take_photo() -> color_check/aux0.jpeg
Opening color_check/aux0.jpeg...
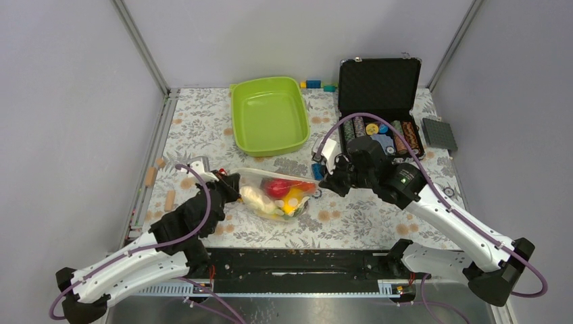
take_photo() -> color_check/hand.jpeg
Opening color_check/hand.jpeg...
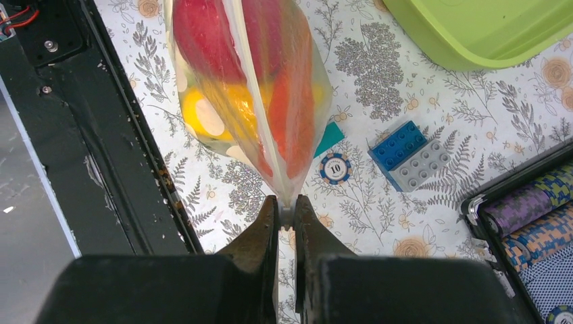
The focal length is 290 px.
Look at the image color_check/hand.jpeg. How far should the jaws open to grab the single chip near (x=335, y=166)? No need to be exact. 0.04m
